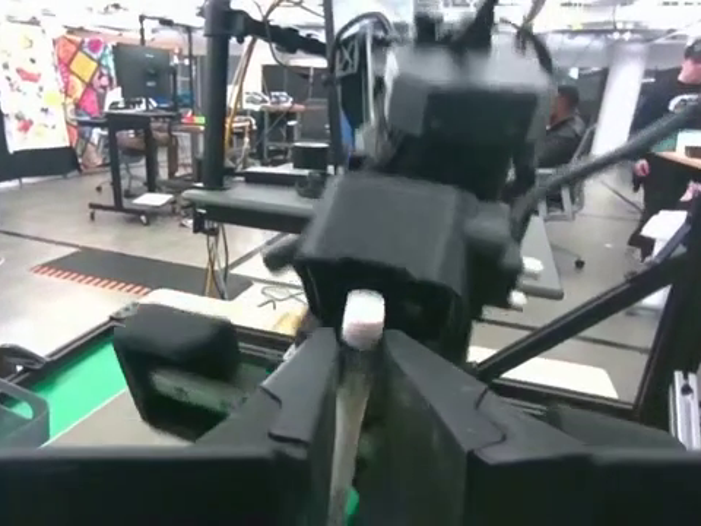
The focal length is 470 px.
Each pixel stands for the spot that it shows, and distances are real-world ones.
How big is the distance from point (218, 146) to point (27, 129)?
16.763 ft

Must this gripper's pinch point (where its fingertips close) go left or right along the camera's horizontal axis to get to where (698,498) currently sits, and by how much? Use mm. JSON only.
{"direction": "right", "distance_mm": 24}

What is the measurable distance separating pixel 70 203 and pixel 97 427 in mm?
4766

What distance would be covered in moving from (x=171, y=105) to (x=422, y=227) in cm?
450.7

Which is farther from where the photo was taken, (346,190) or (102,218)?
(102,218)

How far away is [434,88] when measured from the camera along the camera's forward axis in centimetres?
16.8

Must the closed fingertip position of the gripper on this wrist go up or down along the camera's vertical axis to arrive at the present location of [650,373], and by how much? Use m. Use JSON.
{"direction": "down", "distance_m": 0.100}

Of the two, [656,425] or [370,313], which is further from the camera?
[656,425]

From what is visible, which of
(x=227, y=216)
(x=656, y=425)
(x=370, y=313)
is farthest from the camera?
(x=227, y=216)

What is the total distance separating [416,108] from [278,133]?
602.0 centimetres

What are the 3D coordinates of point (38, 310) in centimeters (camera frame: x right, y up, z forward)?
(-171.3, -26.1, 246.2)

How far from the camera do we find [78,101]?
5198 mm

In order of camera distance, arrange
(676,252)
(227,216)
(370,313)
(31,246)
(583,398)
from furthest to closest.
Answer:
(31,246) > (227,216) > (583,398) > (676,252) > (370,313)

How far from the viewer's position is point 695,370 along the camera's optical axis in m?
0.513

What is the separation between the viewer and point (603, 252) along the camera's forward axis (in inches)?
148.31

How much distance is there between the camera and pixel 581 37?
14.619ft

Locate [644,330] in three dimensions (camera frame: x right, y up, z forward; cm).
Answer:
(168.0, -39.0, 281.2)

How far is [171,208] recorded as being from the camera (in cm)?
432.6

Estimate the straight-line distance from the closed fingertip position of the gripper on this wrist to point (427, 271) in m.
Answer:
0.032

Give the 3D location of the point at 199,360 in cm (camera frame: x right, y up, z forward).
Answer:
(-5.4, -3.4, 16.4)

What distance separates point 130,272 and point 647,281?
3.095 m

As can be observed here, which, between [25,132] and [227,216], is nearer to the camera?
[227,216]

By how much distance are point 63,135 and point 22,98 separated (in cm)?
55.8

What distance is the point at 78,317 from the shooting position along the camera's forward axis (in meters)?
2.430

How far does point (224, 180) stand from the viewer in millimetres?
1075

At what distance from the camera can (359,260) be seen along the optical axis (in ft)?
0.431

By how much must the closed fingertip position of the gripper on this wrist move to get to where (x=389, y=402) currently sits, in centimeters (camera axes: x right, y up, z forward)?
(0.6, -0.8, -1.4)
